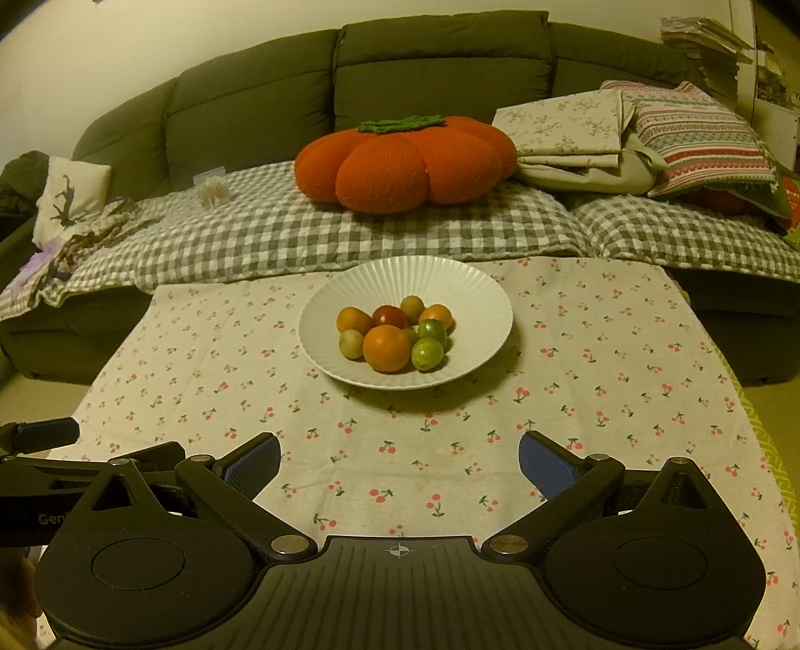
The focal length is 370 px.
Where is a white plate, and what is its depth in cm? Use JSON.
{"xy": [465, 285], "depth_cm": 40.5}
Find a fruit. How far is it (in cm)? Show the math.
Position in the image: (395, 333)
Edge pixels: (362, 349), (411, 349)
Span in the image = 411 − 362 = 49 px
Actual span ≈ 4.2 cm
Distance = focal length × actual span / span in the image = 370 × 4.2 / 49 = 31.7 cm
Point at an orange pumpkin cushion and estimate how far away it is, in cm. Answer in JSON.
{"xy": [405, 163], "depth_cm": 45.1}
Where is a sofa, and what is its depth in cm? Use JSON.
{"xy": [440, 65], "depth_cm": 75.4}
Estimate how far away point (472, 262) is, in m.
0.471
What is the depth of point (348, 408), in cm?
32.9
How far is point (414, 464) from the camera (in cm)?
27.9
